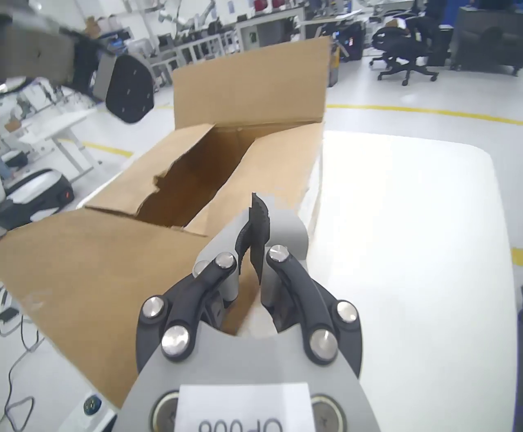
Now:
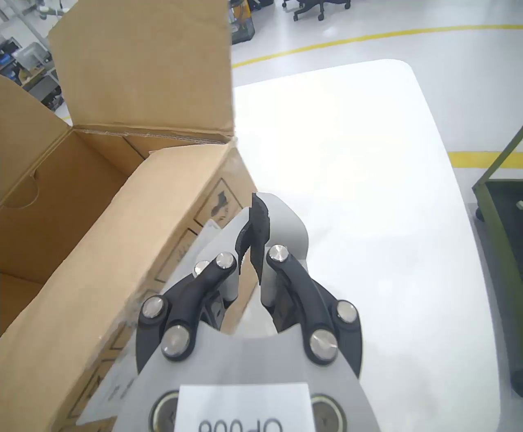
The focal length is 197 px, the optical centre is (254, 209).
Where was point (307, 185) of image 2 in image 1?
[379, 231]
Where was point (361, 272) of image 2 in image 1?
[417, 316]
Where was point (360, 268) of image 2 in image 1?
[417, 312]
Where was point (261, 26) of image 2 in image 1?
[344, 77]
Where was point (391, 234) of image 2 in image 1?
[449, 293]
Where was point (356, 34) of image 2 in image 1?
[435, 106]
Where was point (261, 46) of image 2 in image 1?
[340, 95]
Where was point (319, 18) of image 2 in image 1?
[403, 83]
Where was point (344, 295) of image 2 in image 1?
[398, 329]
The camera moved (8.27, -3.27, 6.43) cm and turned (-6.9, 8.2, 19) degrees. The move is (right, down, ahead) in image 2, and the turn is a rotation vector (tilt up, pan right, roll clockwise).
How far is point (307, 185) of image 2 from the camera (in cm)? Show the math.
Same point in image 1: (379, 231)
Lens distortion: too large to triangulate
Estimated depth ≈ 28.3 cm
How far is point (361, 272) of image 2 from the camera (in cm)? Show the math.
Same point in image 1: (417, 316)
Lens distortion: too large to triangulate
Estimated depth ≈ 20.6 cm
